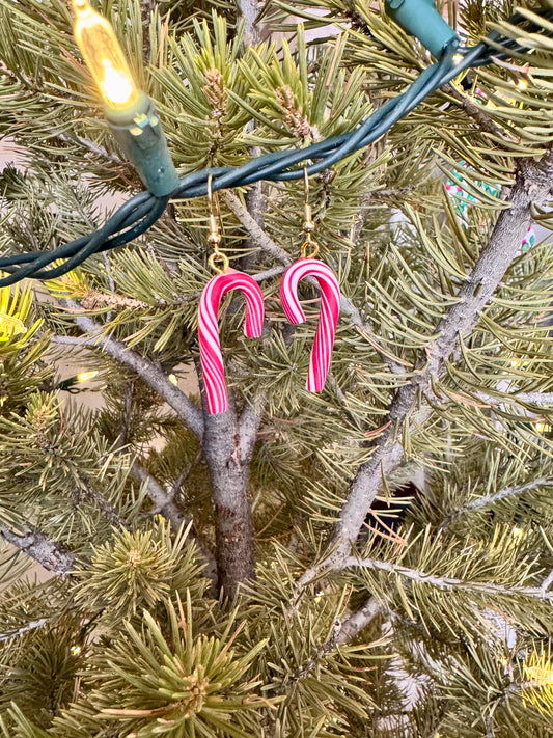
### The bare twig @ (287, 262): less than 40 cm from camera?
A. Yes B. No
A

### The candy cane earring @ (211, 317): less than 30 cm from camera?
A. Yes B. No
A

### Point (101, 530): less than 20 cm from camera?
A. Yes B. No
B

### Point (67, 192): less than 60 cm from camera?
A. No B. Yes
B

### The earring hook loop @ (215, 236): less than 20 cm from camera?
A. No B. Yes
B

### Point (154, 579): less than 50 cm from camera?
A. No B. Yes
B

